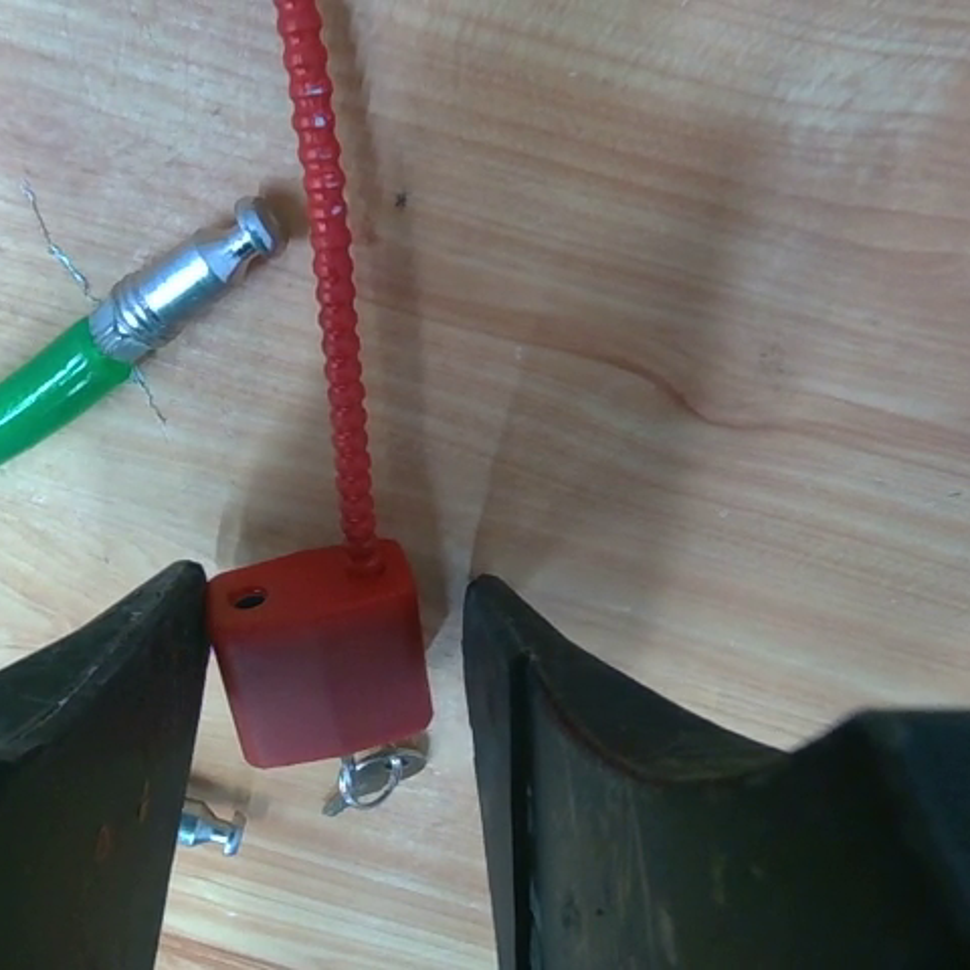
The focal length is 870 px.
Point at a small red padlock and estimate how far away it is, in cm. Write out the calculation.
Location: (314, 617)
Edges: (299, 555), (348, 753)
Size in the image = √((348 - 299)² + (753 - 555)²) = 204 px
Physical size ≈ 3.3 cm
Distance from the camera = focal length · physical size / size in the image = 870 · 3.3 / 204 = 14.1 cm
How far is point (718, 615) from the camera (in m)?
0.143
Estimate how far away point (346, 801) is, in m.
0.181
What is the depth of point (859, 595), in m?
0.137
